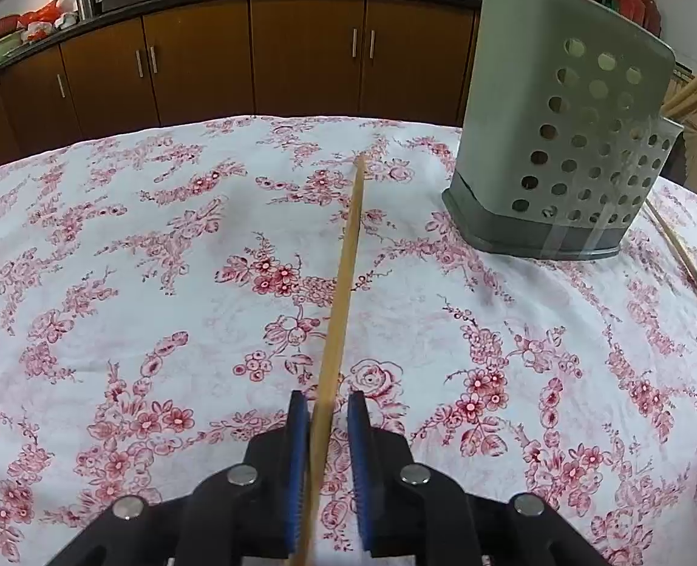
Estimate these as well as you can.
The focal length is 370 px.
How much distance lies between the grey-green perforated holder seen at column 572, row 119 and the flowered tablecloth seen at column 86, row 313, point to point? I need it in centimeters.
Around 24.6 cm.
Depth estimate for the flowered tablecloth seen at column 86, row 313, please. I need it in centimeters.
The depth is 14.8 cm.
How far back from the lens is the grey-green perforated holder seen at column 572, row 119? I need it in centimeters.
Maybe 13.7 cm.
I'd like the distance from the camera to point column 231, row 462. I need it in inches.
Around 4.3 in.
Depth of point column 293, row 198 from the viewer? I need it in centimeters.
Around 21.7 cm.
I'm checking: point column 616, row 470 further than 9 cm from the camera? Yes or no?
yes
